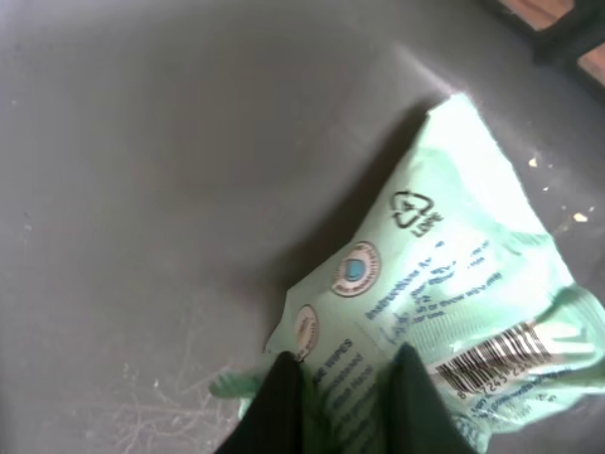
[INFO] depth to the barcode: 9.9 cm
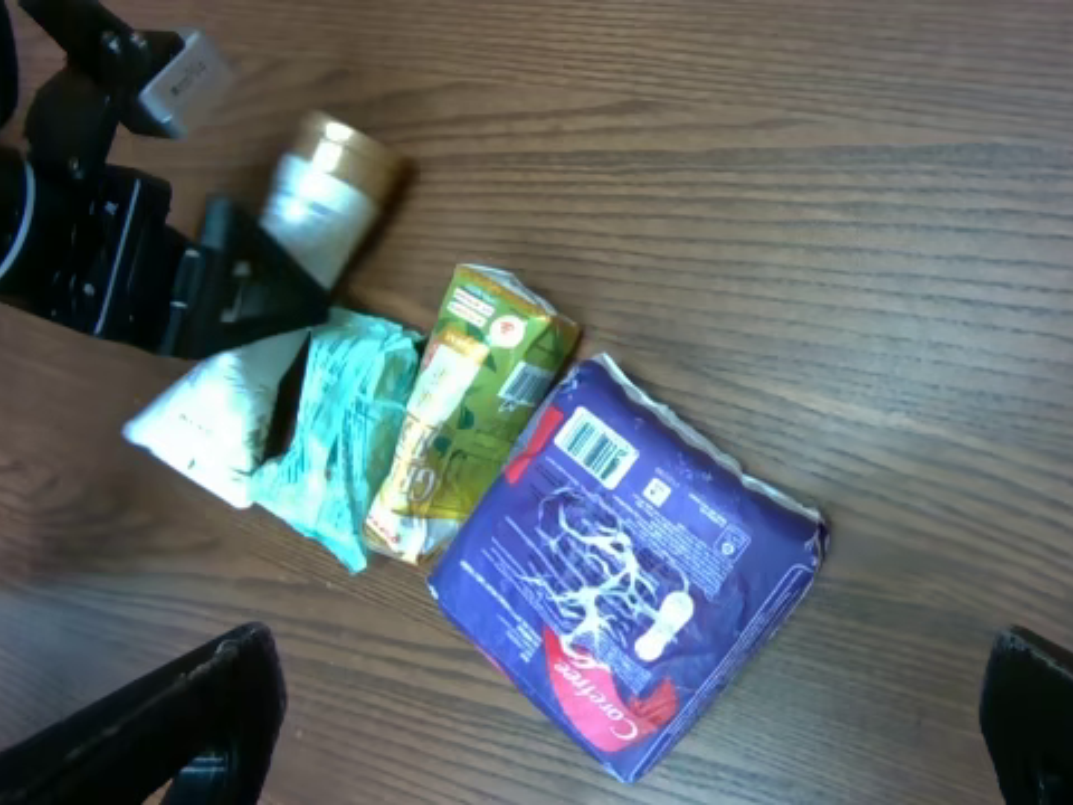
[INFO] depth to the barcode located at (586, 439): 29.2 cm
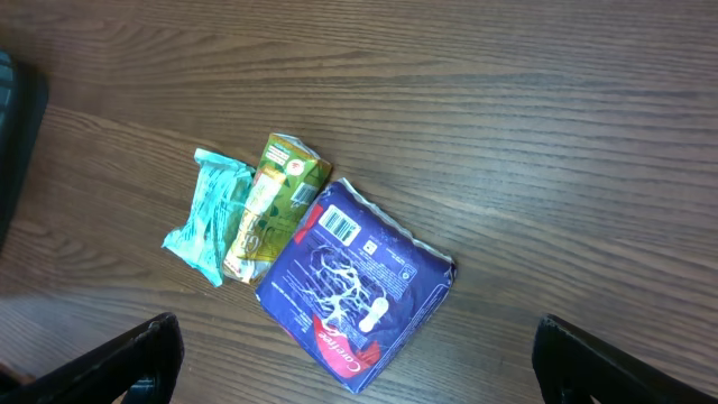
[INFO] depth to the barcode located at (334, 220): 29.3 cm
